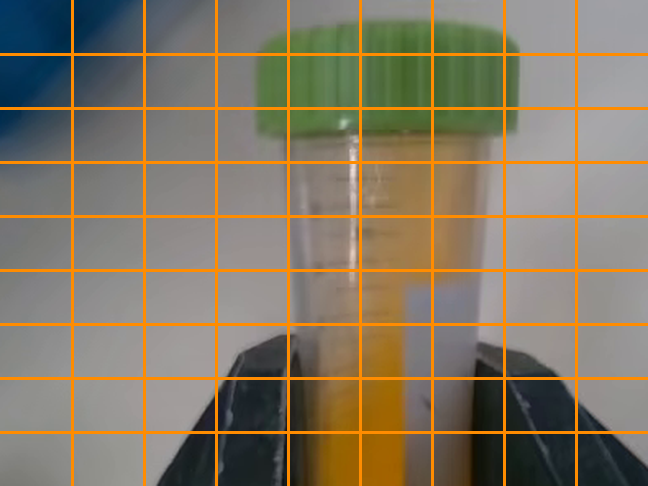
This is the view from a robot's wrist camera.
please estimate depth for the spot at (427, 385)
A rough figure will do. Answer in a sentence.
Its depth is about 0.08 meters.
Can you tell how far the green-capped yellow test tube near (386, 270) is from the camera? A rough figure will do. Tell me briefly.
Looks like 0.08 meters.
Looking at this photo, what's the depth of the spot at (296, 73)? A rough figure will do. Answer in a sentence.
Its depth is about 0.08 meters.
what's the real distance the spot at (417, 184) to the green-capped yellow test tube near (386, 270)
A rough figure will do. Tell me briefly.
approx 0.01 meters
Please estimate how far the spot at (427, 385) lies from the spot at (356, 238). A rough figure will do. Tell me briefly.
Looks like 0.02 meters.
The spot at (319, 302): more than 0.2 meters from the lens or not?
no
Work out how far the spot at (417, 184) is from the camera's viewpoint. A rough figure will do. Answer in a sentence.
It's about 0.08 meters away.
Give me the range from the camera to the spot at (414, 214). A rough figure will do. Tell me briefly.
0.08 meters from the camera.
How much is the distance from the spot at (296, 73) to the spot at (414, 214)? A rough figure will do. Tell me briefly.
approx 0.02 meters
